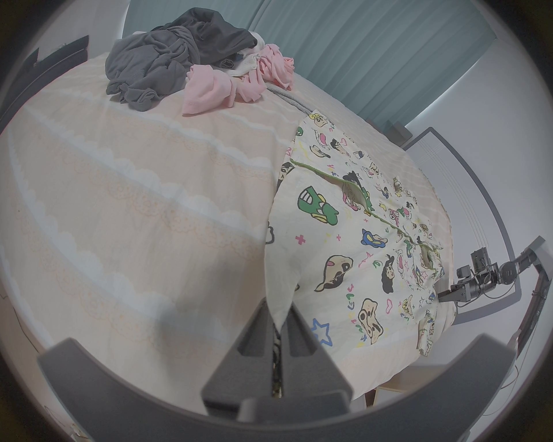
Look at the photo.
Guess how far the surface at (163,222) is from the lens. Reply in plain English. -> The surface at (163,222) appears at a camera distance of 3.6 in.
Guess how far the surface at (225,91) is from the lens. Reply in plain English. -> The surface at (225,91) appears at a camera distance of 6.3 in.
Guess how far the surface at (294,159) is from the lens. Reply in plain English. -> The surface at (294,159) appears at a camera distance of 7.2 in.
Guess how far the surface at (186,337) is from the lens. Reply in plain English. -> The surface at (186,337) appears at a camera distance of 2.7 in.
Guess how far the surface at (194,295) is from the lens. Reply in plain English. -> The surface at (194,295) appears at a camera distance of 3.2 in.
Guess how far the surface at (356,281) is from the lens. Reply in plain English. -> The surface at (356,281) appears at a camera distance of 5.2 in.
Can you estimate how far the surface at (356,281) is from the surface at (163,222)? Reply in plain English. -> The 3D distance between the surface at (163,222) and the surface at (356,281) comes to 6.9 in.
